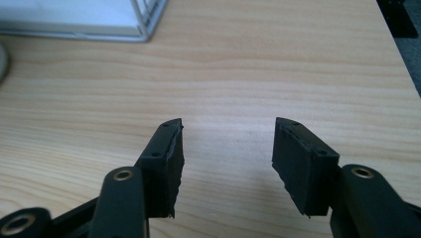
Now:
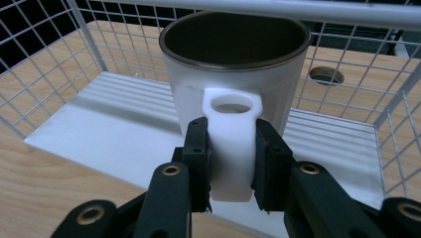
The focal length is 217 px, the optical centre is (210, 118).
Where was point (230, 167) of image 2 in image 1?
moved
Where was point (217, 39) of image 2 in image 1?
out of view
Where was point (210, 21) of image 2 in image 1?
out of view
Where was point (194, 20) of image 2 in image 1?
out of view
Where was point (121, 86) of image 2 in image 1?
out of view
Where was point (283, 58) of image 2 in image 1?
moved
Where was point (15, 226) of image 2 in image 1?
out of view
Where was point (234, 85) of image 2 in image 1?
out of view
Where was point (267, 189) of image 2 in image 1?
on the gripper
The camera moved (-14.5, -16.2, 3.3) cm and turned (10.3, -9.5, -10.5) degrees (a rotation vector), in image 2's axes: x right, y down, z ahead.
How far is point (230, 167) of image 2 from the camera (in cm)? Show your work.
Same point in image 1: it moved, so can't triangulate
Estimated depth ~ 8.2 cm
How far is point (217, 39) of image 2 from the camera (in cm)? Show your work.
Same point in image 1: out of view, so can't triangulate
Estimated depth ~ 17.8 cm
